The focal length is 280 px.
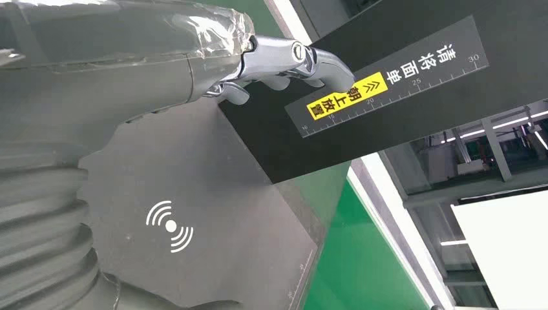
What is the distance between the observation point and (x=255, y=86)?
0.351 meters

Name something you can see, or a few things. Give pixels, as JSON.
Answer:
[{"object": "column", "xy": [387, 83]}]
